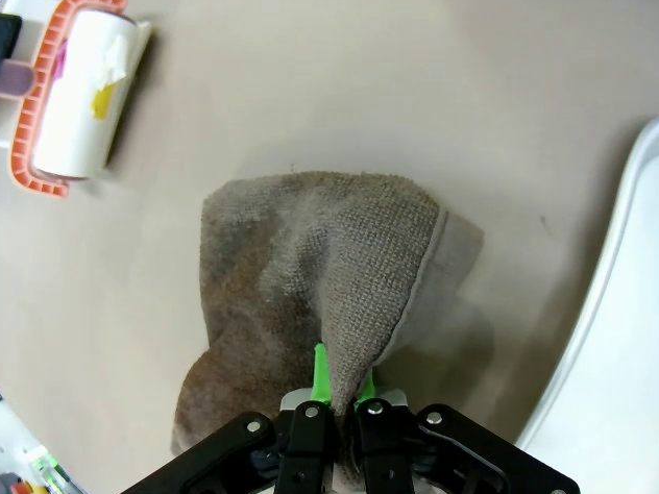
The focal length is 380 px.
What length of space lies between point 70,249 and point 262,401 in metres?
0.21

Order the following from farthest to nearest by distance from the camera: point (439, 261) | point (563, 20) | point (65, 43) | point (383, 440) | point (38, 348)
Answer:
point (38, 348) > point (65, 43) > point (563, 20) > point (439, 261) > point (383, 440)

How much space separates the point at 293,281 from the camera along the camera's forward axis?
139 mm

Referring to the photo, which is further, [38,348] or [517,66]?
[38,348]

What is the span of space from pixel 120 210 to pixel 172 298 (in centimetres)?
7.3

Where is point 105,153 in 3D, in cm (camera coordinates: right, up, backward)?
(-15.4, 6.5, -22.6)

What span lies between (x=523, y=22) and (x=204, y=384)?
24.3 cm

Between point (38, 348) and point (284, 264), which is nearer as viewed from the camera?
point (284, 264)

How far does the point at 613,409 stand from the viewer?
0.14m

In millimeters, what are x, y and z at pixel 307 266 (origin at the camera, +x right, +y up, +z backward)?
(-8, -7, -135)

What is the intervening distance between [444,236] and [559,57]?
12.0cm

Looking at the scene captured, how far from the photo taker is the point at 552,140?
15.3 centimetres

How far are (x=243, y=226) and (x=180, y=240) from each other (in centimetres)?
7.3

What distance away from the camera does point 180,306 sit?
21.7 cm

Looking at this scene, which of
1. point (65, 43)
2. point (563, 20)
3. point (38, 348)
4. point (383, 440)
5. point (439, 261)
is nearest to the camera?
point (383, 440)

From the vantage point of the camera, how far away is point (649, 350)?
0.14 m

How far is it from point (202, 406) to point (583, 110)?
0.778 ft

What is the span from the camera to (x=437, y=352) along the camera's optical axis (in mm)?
173

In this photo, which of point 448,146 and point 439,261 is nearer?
point 439,261

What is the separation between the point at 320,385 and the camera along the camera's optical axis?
117mm

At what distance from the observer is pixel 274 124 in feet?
0.64

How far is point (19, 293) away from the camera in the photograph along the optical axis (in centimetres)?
28.5

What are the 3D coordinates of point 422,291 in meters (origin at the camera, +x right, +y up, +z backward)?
(0.031, -0.014, -0.122)
